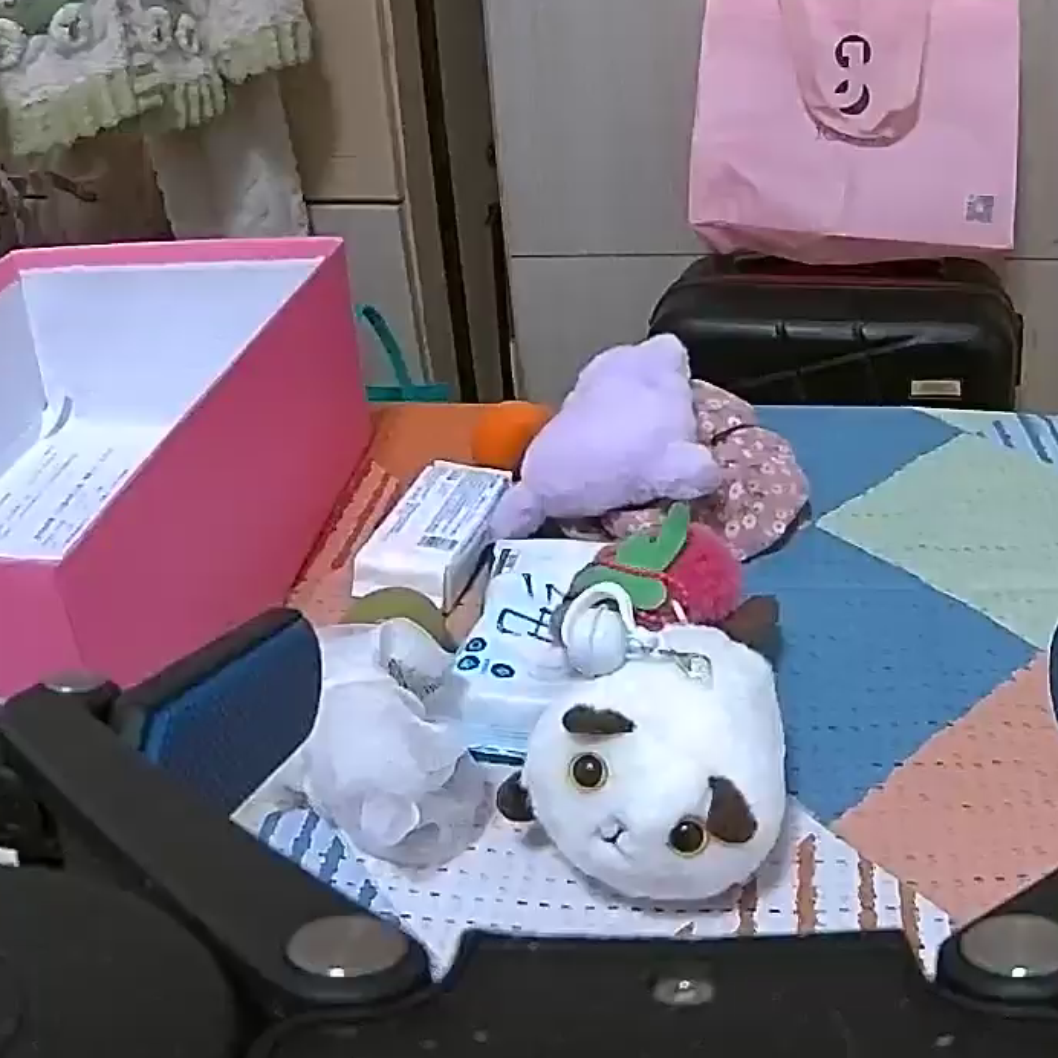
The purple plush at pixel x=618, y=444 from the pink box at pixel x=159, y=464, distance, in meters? about 0.184 m
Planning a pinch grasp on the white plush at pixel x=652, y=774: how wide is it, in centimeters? about 6.9 cm
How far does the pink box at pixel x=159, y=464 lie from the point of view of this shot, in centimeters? about 34.1 cm
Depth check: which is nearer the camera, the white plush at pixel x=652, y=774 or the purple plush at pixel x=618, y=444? the white plush
